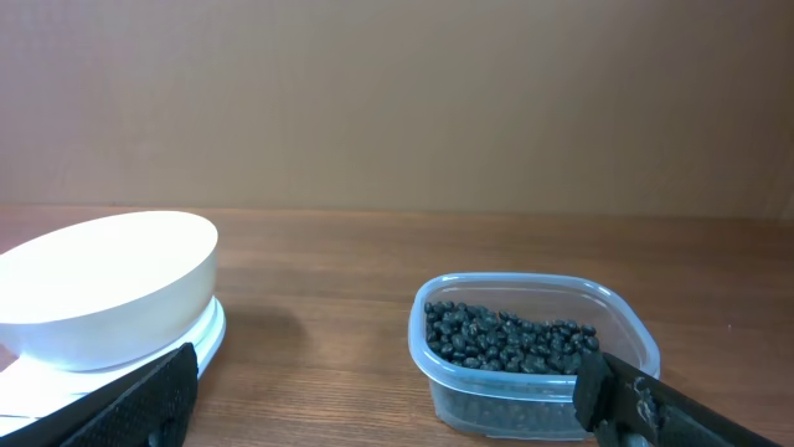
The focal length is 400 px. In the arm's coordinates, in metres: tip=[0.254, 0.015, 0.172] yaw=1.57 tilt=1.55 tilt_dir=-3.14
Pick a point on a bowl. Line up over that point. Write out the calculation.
Bowl: at (108, 281)
Going straight down, the gripper lands: below the picture
Gap right in the picture ≈ -0.274 m
Gap up in the picture ≈ 0.243 m
Picture right, in the arm's axes = (cos(yaw), sin(yaw)) = (cos(1.57), sin(1.57)) = (0.001, 1.000)
Picture up, in the arm's axes = (-sin(yaw), cos(yaw)) = (-1.000, 0.001)
Move = gap right · picture right + gap up · picture up = -0.274 · (0.001, 1.000) + 0.243 · (-1.000, 0.001) = (-0.243, -0.274) m
Target = tip + move = (0.254, 0.015) + (-0.243, -0.274) = (0.011, -0.259) m
Length of the move = √((-0.243)² + (-0.274)²) = 0.366 m
Lined up before moving (within 0.02 m)? 0.366 ≥ 0.02, so no
